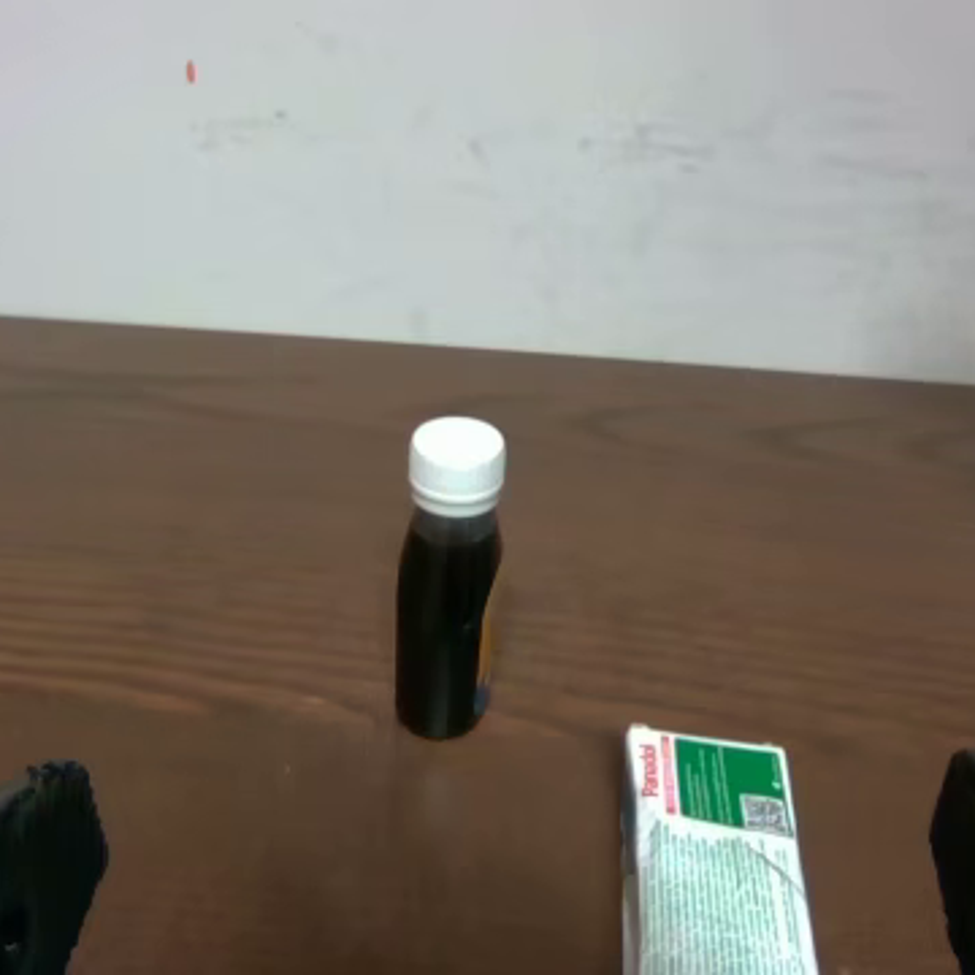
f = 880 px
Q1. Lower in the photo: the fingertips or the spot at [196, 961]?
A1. the spot at [196, 961]

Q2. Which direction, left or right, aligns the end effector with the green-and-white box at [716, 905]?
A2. right

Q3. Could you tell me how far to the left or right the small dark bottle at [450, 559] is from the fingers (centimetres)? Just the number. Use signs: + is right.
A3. -1.4

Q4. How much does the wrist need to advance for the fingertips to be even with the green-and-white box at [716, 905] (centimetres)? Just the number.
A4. 8.9

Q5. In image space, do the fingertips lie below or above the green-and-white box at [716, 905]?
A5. above

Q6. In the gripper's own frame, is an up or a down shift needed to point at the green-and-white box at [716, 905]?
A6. down

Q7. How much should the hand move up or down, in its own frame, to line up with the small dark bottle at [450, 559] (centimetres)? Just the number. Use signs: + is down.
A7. 7.1

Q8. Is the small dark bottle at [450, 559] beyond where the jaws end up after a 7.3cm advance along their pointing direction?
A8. yes

